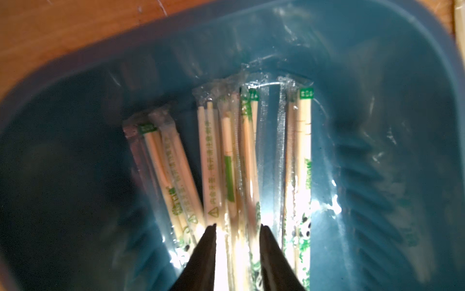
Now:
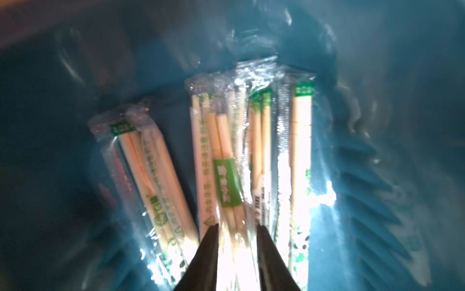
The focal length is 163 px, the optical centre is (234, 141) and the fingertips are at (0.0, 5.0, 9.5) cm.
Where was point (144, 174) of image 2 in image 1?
[163, 168]
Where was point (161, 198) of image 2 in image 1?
[177, 189]
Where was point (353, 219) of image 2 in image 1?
[353, 212]
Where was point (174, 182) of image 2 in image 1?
[187, 174]
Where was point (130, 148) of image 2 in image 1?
[152, 144]
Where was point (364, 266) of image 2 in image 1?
[364, 257]
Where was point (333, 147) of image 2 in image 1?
[335, 146]
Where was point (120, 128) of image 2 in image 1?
[146, 127]
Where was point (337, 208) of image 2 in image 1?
[338, 201]
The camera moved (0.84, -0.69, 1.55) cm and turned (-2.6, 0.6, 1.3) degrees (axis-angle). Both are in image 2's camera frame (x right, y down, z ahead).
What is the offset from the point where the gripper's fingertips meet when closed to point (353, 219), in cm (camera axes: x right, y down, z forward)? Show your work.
Same point in image 1: (353, 212)
Lens distortion: small
Without the rotation = (353, 212) rotated by (2.6, -0.6, -1.3) degrees = (350, 200)
Shift in y = 200 − 219 = -19 px
Pixels from centre = 200 − 141 = 59 px
Depth = (focal length × move down − pixels from centre × move ahead) / shift = (163 × (-0.69) − 59 × 1.55) / (-19) = (-112.47 − 91.45) / (-19) = -203.92 / (-19) = 10.7 cm
Right of the camera ≈ 7.9 cm
Down from the camera ≈ 4.8 cm
From the fingertips = (right, down, depth) − fingertips = (7.9, 4.8, 10.7) − (0.0, 5.0, 9.5) = (7.9, -0.2, 1.2) cm
Is that point where the fingertips would close? no
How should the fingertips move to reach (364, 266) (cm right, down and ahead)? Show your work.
Same point in image 1: (364, 257)
Lens distortion: small
Without the rotation = (364, 257) rotated by (2.6, -0.6, -1.3) degrees = (360, 243)
Shift in y = 243 − 266 = -23 px
Pixels from centre = 243 − 141 = 102 px
Depth = (focal length × move down − pixels from centre × move ahead) / shift = (163 × (-0.69) − 102 × 1.55) / (-23) = (-112.47 − 158.1) / (-23) = -270.57 / (-23) = 11.8 cm
Right of the camera ≈ 9.5 cm
Down from the camera ≈ 8.6 cm
From the fingertips = (right, down, depth) − fingertips = (9.5, 8.6, 11.8) − (0.0, 5.0, 9.5) = (9.5, 3.6, 2.3) cm
Is that point where the fingertips would close? no
